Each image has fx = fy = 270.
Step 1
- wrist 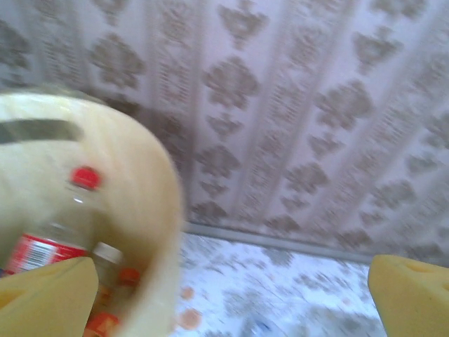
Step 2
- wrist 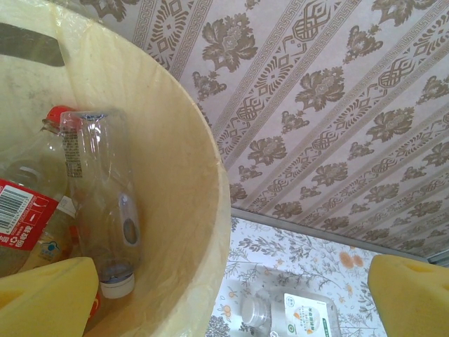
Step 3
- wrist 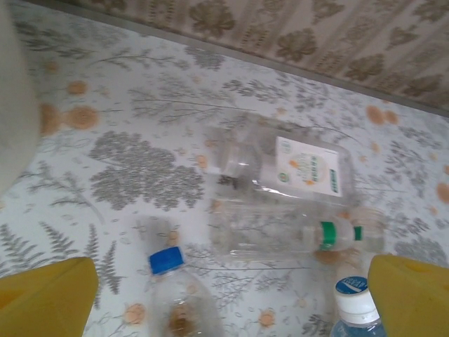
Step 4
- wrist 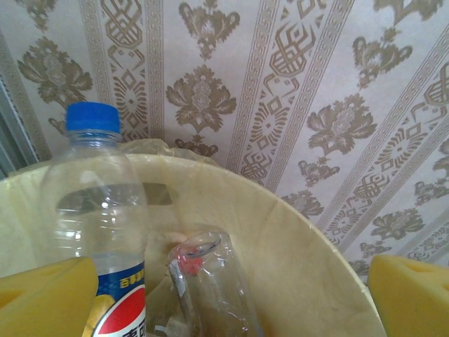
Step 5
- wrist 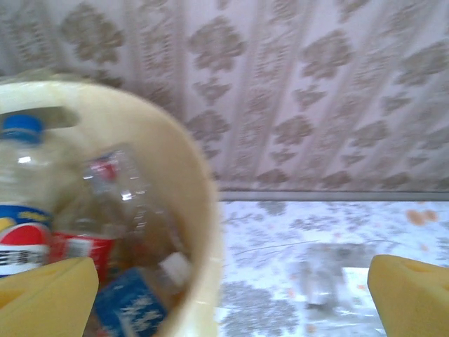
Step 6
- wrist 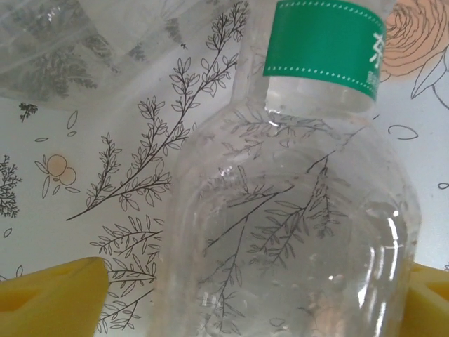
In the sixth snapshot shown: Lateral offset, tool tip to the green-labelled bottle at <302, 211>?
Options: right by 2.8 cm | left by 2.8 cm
right by 2.8 cm
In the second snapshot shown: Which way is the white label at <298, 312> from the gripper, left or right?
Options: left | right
right
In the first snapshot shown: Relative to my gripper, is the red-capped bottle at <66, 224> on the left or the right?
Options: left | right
left
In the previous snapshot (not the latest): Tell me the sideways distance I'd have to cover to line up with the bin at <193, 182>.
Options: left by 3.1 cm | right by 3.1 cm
left by 3.1 cm
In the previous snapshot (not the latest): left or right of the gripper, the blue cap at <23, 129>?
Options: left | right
left
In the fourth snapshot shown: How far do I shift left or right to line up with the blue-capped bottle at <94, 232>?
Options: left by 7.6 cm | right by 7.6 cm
left by 7.6 cm
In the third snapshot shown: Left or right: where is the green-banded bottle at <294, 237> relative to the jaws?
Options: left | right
right
